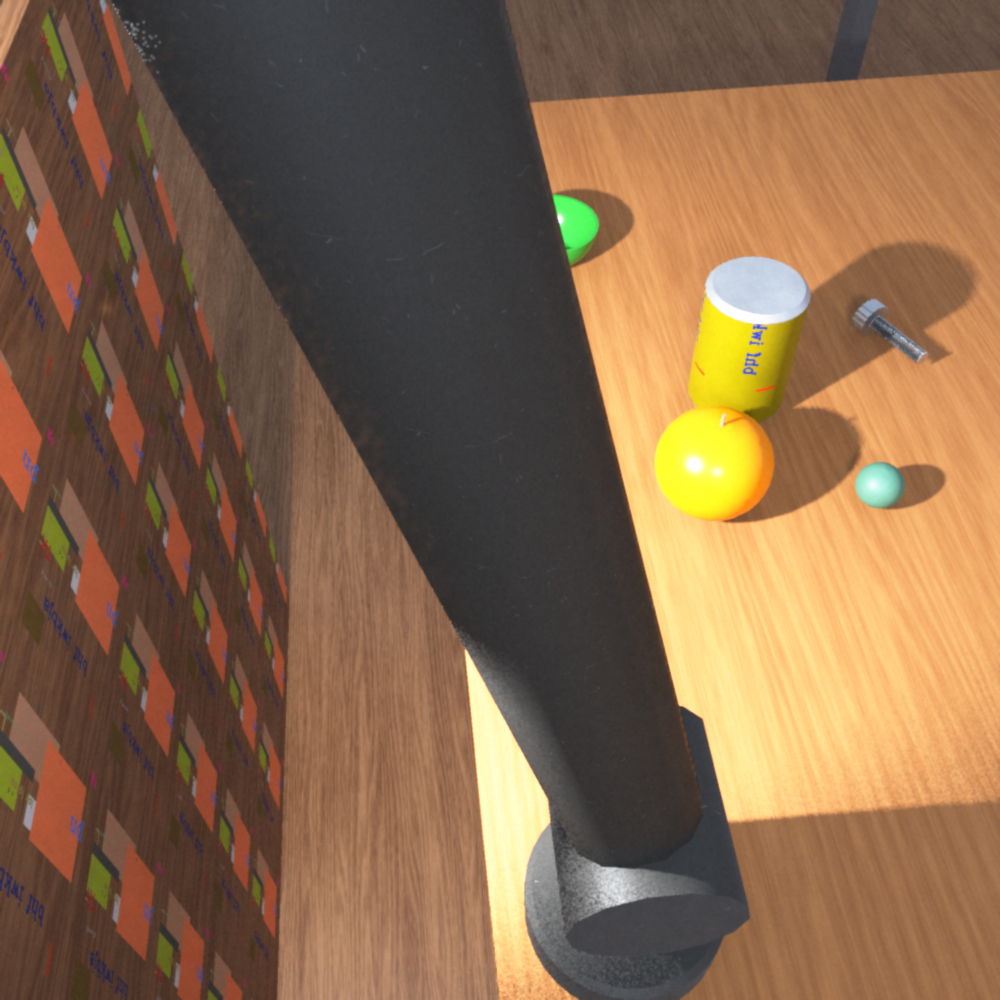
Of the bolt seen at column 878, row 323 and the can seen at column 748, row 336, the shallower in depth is the can.
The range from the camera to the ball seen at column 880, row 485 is 715mm.
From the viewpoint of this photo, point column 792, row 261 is 924mm away.
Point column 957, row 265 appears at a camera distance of 917mm.
